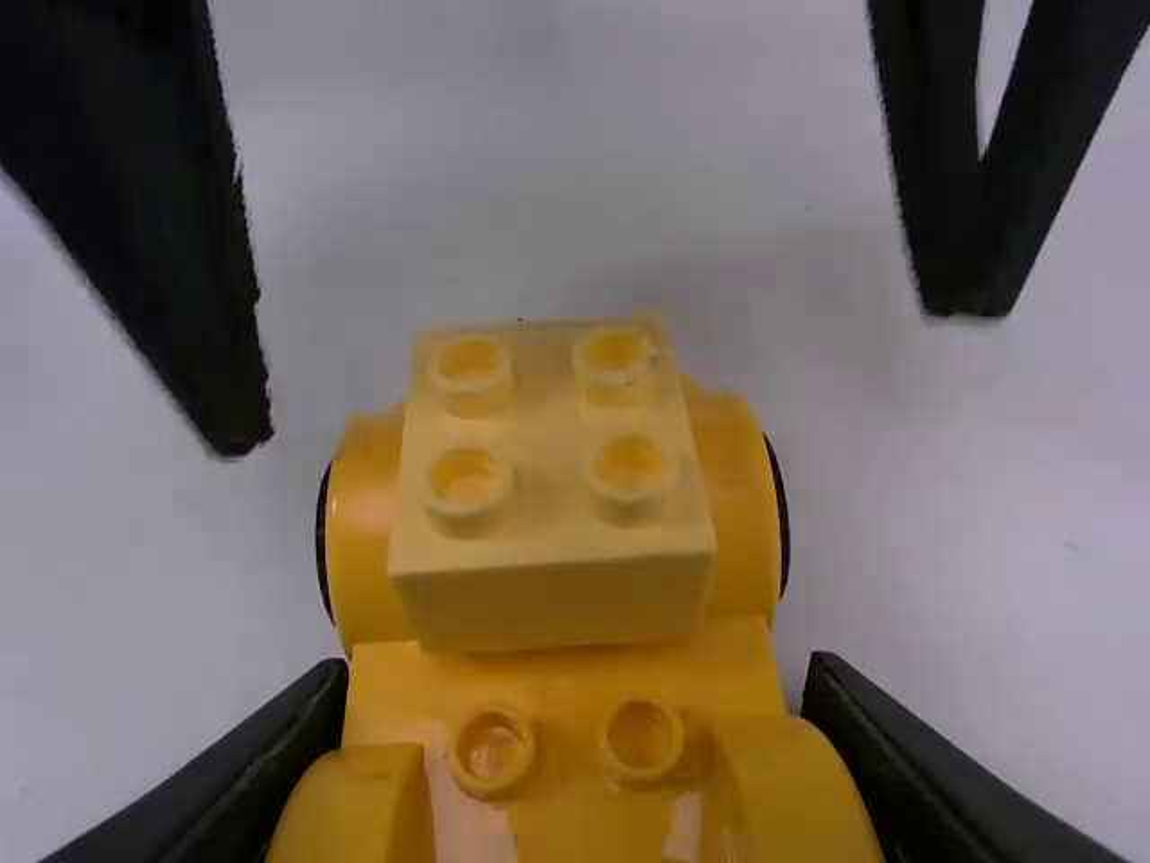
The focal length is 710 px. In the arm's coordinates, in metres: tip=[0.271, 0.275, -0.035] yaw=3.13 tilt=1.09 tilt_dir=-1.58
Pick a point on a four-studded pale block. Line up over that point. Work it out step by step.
Four-studded pale block: pixel (552, 488)
Going straight down, the gripper lands at: (582, 698)
Error right in the picture ≈ -0.003 m
Error up in the picture ≈ 0.013 m
Picture right, in the arm's axes = (cos(yaw), sin(yaw)) = (cos(3.13), sin(3.13)) = (-1.000, 0.012)
Picture up, in the arm's axes = (-sin(yaw), cos(yaw)) = (-0.012, -1.000)
Move = error right · picture right + error up · picture up = -0.003 · (-1.000, 0.012) + 0.013 · (-0.012, -1.000) = (0.003, -0.013) m
Goal = tip + move = (0.271, 0.275) + (0.003, -0.013) = (0.274, 0.262) m
Length of the move = √(0.003² + (-0.013)²) = 0.013 m
Already lined up (within 0.02 m)? 0.013 < 0.02, so yes
